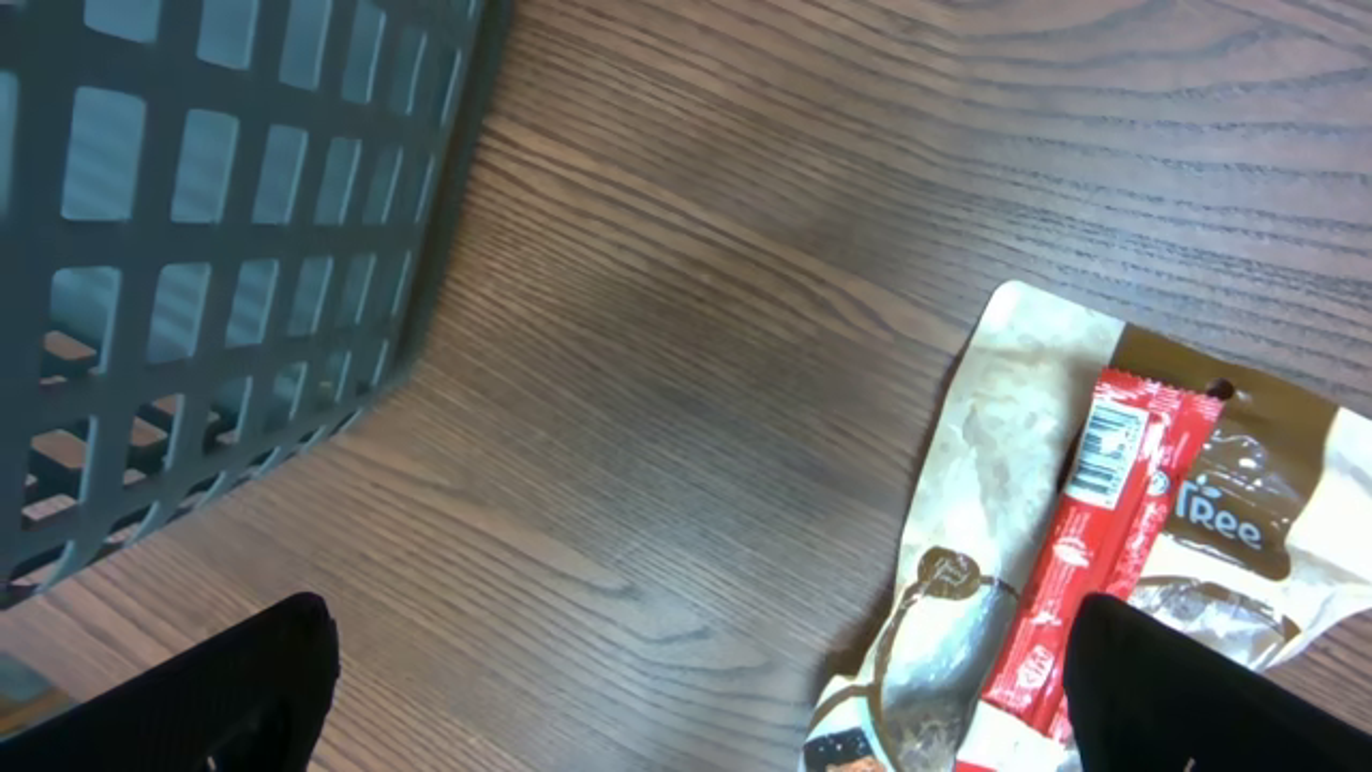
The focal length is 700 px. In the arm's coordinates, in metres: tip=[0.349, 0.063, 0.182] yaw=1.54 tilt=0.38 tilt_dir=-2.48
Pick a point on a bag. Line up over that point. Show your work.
Bag: at (976, 515)
Spot straight below the gripper: (804, 399)
Error right in the picture ≈ 0.066 m
Error up in the picture ≈ -0.039 m
Picture right, in the arm's axes = (cos(yaw), sin(yaw)) = (cos(1.54), sin(1.54)) = (0.031, 1.000)
Picture up, in the arm's axes = (-sin(yaw), cos(yaw)) = (-1.000, 0.031)
Move = error right × picture right + error up × picture up = 0.066 × (0.031, 1.000) + (-0.039) × (-1.000, 0.031) = (0.041, 0.065) m
Goal = tip + move = (0.349, 0.063) + (0.041, 0.065) = (0.390, 0.128) m
Length of the move = √(0.041² + 0.065²) = 0.077 m
Lined up before the move (within 0.02 m)? 0.077 ≥ 0.02, so no
